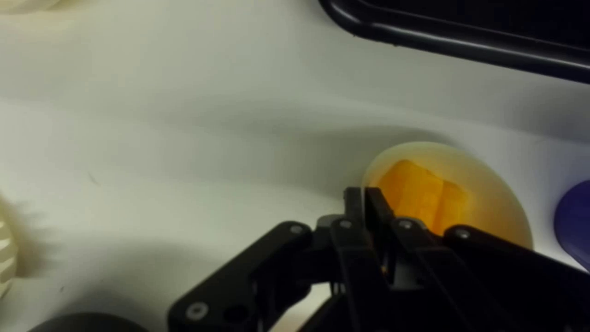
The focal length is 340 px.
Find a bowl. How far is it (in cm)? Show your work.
Position in the image: (496, 198)
Endpoints: (375, 157), (530, 230)
Size in pixels = √((530 - 375)² + (230 - 157)²) = 171 px
Physical size ≈ 9.1 cm
Depth = focal length · physical size / size in pixels = 340 · 9.1 / 171 = 18.1 cm
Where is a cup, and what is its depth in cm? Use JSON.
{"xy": [576, 223], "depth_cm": 18.0}
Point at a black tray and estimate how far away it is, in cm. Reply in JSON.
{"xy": [460, 44], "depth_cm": 16.2}
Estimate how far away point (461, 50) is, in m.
0.16
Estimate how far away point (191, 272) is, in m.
0.20
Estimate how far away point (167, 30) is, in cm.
18.6
